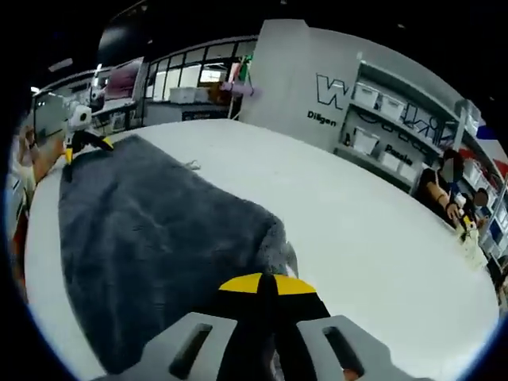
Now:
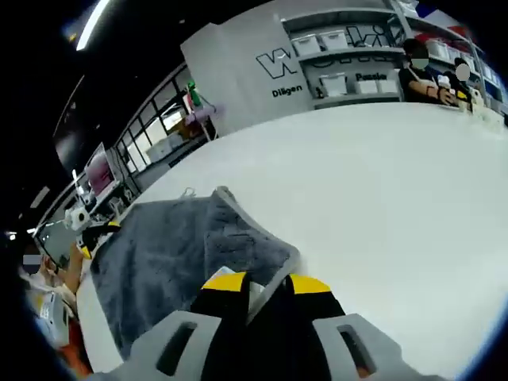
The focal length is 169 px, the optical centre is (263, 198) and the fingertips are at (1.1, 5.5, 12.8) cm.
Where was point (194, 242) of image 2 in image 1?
[183, 222]
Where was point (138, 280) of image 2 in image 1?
[110, 221]
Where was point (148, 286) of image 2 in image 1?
[116, 236]
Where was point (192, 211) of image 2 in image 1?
[190, 187]
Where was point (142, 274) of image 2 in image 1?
[117, 217]
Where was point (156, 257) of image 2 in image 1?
[139, 210]
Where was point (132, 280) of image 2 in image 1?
[104, 217]
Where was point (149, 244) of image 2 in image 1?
[135, 189]
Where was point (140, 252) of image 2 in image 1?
[123, 191]
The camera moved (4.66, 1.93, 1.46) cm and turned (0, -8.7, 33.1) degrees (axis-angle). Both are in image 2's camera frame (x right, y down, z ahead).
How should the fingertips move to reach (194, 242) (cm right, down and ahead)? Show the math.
In image 1: (183, 222)
Lens distortion: small
Corrected for the turn = (183, 222) rotated by (0, 8.7, -33.1) degrees = (235, 252)
Parallax in x = 235 - 194 = 41 px
Pixels from centre = 235 - 263 = -28 px
Depth = (focal length · move right - pixels from centre · move ahead) / parallax = (169 · 4.66 - (-28) · 1.46) / 41 = (787.54 - (-40.88)) / 41 = 828.42 / 41 = 20.2 cm
Right of the camera ≈ -9.0 cm
Down from the camera ≈ 5.8 cm
From the fingertips = (right, down, depth) - fingertips = (-9.0, 5.8, 20.2) - (1.1, 5.5, 12.8) = (-10.1, 0.3, 7.4) cm
Between the fingers? no
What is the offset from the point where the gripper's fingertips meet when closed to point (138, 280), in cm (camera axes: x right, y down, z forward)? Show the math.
In image 1: (110, 221)
Lens distortion: too large to triangulate
Depth ≈ 17.2 cm
Right of the camera ≈ -18.3 cm
Down from the camera ≈ 12.0 cm
From the fingertips = (right, down, depth) - fingertips = (-18.3, 12.0, 17.2) - (1.1, 5.5, 12.8) = (-19.4, 6.5, 4.4) cm
Between the fingers? no
